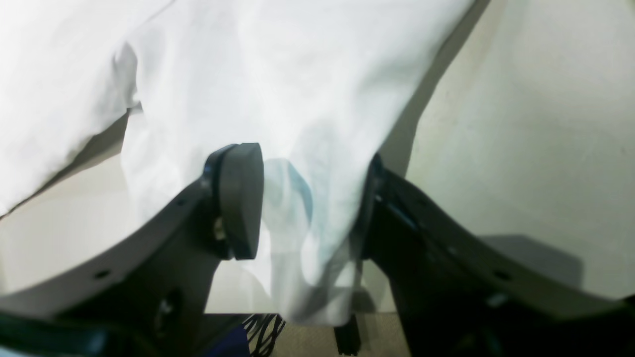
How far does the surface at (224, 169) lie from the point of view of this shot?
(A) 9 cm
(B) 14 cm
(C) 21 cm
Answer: A
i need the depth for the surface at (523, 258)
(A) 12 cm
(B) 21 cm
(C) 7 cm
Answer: A
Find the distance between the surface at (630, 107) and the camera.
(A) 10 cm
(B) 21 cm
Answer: A
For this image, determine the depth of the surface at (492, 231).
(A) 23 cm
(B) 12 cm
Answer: B
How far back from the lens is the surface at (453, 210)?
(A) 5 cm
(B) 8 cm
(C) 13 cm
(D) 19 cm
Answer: C
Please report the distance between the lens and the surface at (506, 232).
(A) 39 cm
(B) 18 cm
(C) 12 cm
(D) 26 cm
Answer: C
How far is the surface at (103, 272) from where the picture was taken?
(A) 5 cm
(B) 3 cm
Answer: A
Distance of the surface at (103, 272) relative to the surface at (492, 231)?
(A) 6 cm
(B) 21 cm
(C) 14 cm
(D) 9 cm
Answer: C
